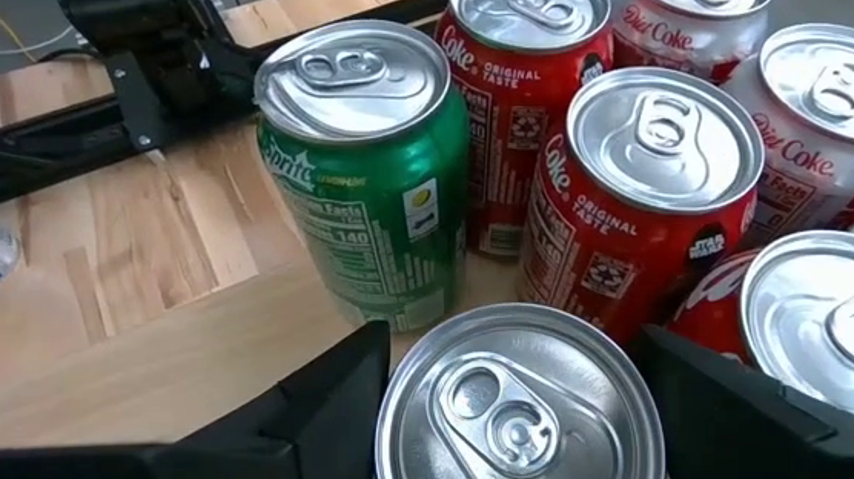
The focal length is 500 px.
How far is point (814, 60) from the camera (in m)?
0.153
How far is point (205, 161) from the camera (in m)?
0.470
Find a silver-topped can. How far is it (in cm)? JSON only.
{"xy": [515, 418], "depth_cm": 9.3}
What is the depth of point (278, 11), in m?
0.593
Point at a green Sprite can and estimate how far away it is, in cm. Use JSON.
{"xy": [363, 181], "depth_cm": 13.9}
